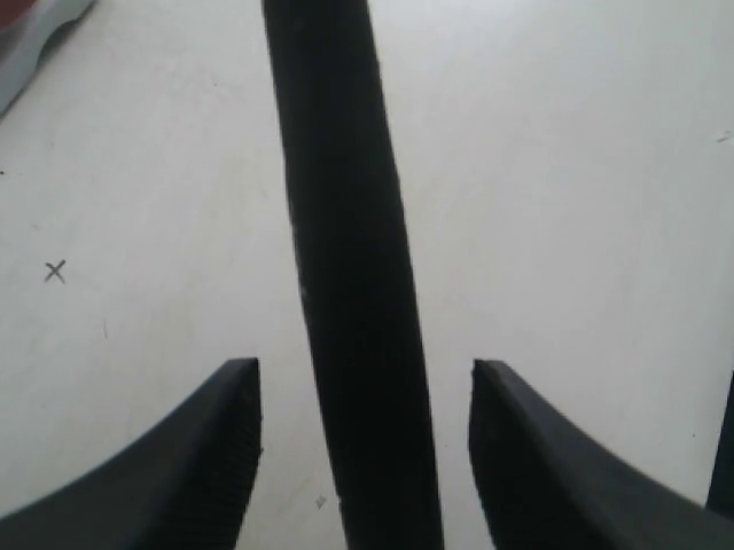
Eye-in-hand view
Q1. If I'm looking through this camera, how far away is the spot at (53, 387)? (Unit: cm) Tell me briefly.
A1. In this image, the depth of the spot at (53, 387) is roughly 21.0 cm.

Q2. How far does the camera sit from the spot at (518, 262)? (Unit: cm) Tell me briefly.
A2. Relative to the camera, the spot at (518, 262) sits at a depth of 27.3 cm.

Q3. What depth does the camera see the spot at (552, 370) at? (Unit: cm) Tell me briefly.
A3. In camera coordinates, the spot at (552, 370) has a depth of 26.8 cm.

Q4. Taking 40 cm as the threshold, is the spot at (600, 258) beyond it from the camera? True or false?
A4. false

